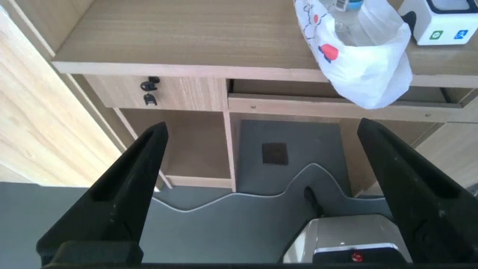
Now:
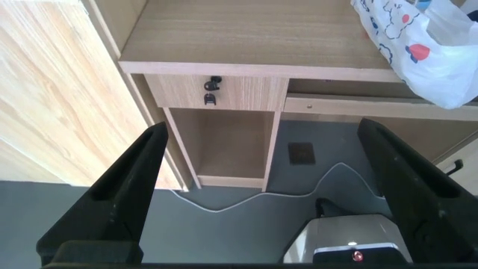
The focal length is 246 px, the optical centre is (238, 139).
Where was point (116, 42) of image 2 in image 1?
[49, 42]
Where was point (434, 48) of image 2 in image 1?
[340, 48]
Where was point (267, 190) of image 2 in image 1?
[238, 191]
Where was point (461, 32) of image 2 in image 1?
[392, 33]
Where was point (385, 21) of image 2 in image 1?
[304, 21]
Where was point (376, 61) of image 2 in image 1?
[308, 61]
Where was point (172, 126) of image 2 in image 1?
[127, 126]
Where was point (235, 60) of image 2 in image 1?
[166, 61]
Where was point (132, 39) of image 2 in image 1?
[70, 39]
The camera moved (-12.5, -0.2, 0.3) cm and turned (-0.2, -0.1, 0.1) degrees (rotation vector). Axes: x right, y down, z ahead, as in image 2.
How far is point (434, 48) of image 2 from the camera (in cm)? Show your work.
Same point in image 1: (340, 48)
Lens distortion: small
With the camera's turn undone = (340, 48) rotated by (0.2, 0.1, -0.1) degrees = (340, 47)
Disparity in x = 340 - 434 = -94 px
Pixels from centre = 340 - 238 = 102 px
Depth = (focal length * move right - pixels from centre * move ahead) / disparity = (246 * (-12.5) - 102 * 0.3) / (-94) = (-3075 - 30.6) / (-94) = -3105.6 / (-94) = 33.0 cm
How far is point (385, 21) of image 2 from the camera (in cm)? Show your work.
Same point in image 1: (304, 21)
Lens distortion: small
With the camera's turn undone = (304, 21) rotated by (0.2, 0.1, -0.1) degrees = (304, 20)
Disparity in x = 304 - 385 = -81 px
Pixels from centre = 304 - 238 = 66 px
Depth = (focal length * move right - pixels from centre * move ahead) / disparity = (246 * (-12.5) - 66 * 0.3) / (-81) = (-3075 - 19.8) / (-81) = -3094.8 / (-81) = 38.2 cm
